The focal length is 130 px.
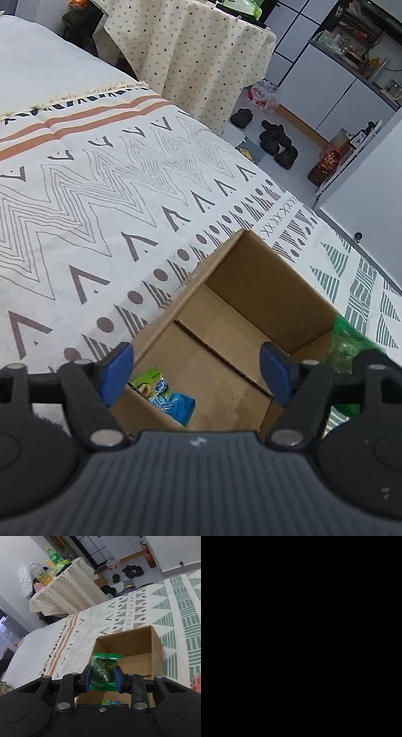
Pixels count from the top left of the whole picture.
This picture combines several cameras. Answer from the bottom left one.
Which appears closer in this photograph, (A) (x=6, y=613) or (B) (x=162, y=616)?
(B) (x=162, y=616)

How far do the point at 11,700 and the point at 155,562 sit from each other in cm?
193.5

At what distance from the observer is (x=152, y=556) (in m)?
1.43

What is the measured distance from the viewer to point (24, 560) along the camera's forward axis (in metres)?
1.42

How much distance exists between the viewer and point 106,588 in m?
1.62

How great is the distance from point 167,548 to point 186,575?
96.9 centimetres

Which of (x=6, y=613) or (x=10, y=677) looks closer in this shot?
(x=10, y=677)

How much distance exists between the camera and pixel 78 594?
894 millimetres

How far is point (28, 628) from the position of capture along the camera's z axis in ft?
5.47

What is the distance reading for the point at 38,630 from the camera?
108.3 centimetres

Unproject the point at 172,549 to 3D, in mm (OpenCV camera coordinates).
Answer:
(765, -938, 1018)

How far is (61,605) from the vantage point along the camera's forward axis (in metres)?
0.87

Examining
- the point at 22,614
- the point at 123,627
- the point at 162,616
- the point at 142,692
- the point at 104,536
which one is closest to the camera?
the point at 142,692

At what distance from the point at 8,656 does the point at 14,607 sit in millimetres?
1332

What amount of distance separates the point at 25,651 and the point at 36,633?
0.19 metres

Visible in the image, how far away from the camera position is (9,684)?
80.8cm

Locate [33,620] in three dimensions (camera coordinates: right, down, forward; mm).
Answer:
(-904, -214, 1610)
